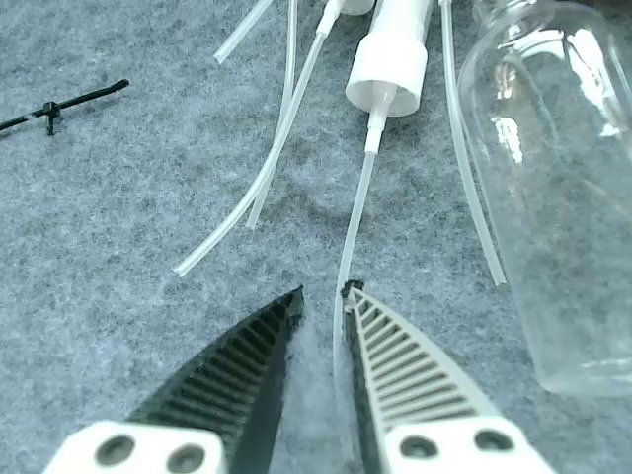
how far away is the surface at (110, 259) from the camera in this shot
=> Around 6.4 inches
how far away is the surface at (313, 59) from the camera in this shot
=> Around 6.1 inches
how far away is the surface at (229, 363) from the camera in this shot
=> Around 4.0 inches
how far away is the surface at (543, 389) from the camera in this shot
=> Around 5.1 inches
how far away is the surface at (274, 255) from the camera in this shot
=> Around 5.9 inches
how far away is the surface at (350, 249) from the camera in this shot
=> Around 5.7 inches
